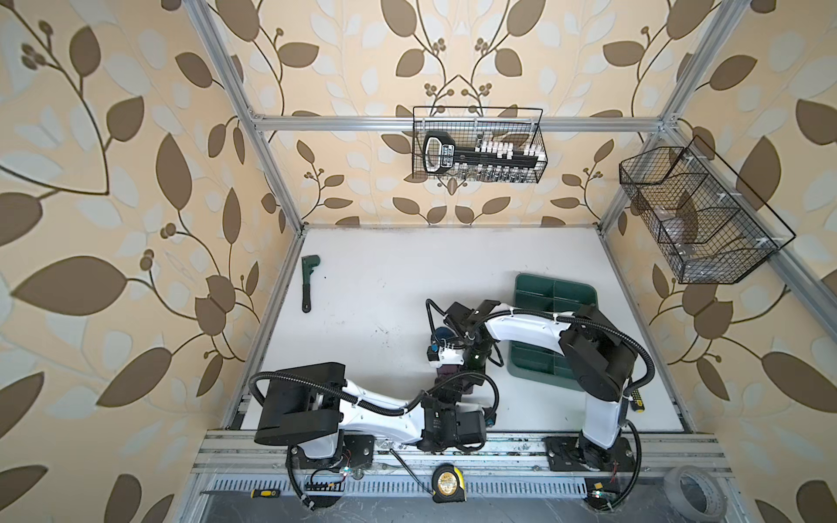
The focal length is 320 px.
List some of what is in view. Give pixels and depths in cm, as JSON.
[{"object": "yellow black tape measure", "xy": [448, 482], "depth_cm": 68.7}, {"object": "green handled tool", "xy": [306, 284], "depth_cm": 105.3}]
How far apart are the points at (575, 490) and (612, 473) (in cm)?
9.5
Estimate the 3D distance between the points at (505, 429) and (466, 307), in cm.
32.3
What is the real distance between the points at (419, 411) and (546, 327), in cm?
26.6
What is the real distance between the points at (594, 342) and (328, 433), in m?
0.444
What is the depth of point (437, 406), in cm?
59.5
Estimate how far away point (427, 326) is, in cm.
80.5
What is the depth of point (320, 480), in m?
0.743
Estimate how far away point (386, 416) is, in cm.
48.7
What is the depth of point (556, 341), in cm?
51.3
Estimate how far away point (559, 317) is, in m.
0.535
